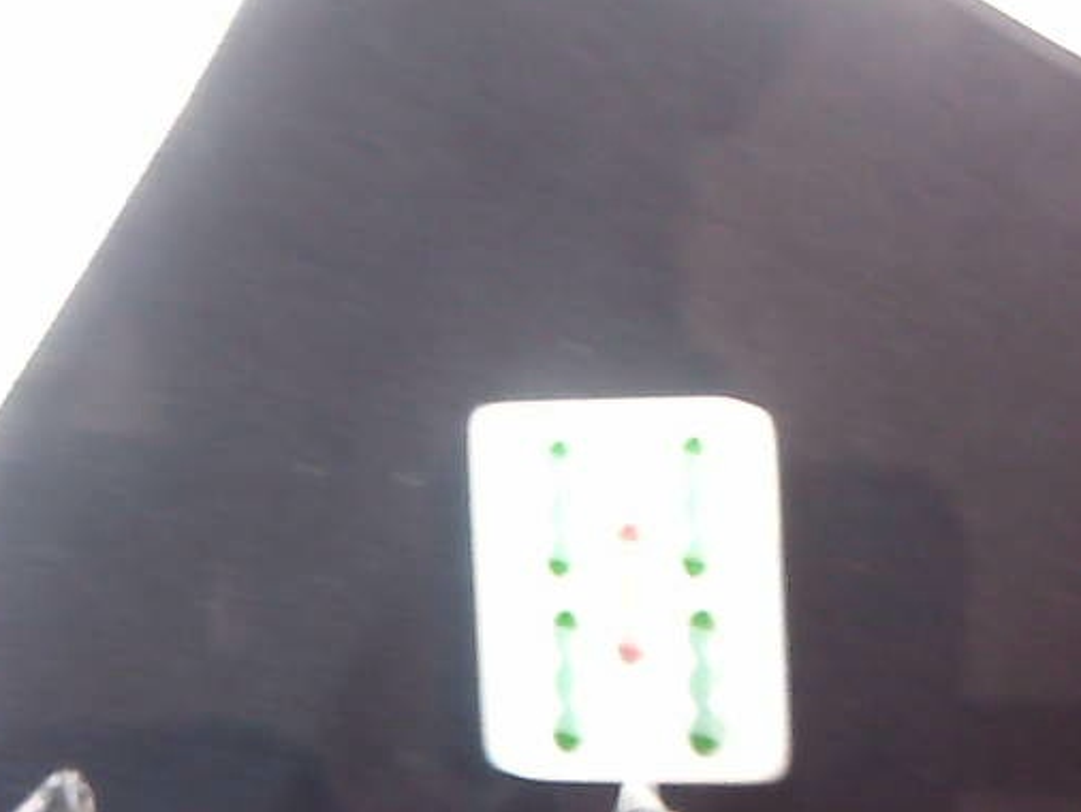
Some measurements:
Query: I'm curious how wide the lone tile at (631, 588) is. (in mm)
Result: 37 mm.
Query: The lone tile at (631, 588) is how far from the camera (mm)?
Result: 116 mm.
